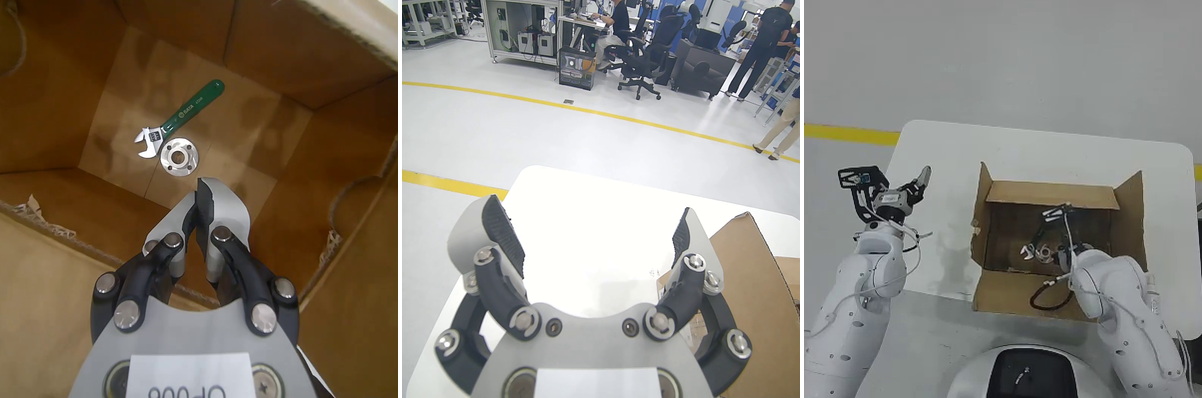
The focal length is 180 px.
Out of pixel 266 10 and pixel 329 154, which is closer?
pixel 266 10

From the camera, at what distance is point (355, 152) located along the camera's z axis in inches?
6.12

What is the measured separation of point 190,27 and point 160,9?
3.8 cm

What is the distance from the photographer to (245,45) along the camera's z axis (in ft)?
0.612

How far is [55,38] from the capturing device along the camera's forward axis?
16.0 cm

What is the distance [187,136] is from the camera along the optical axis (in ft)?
0.878

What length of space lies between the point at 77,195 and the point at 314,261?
248mm

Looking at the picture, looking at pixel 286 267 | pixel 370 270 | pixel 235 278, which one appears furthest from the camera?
pixel 286 267

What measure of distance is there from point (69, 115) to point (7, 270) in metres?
0.191

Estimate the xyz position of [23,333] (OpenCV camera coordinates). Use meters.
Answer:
(-0.118, 0.091, 0.111)

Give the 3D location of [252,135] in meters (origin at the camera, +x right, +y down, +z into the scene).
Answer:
(0.077, -0.092, 0.263)

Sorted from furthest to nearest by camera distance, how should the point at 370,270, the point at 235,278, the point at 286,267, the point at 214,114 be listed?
1. the point at 214,114
2. the point at 286,267
3. the point at 370,270
4. the point at 235,278

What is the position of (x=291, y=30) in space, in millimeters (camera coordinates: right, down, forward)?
(78, -142, 140)

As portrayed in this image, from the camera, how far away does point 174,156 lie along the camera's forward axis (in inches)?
10.51

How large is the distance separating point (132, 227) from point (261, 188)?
19.3cm

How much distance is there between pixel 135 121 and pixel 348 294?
30.6 cm

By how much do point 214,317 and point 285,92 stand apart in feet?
0.908

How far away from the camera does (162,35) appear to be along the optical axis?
23.2 centimetres

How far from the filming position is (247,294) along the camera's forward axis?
2.58 inches

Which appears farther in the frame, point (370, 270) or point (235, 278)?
point (370, 270)

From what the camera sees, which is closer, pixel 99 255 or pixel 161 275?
pixel 161 275

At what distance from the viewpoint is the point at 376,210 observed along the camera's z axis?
12.2 centimetres

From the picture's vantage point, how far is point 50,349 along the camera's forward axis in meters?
0.114
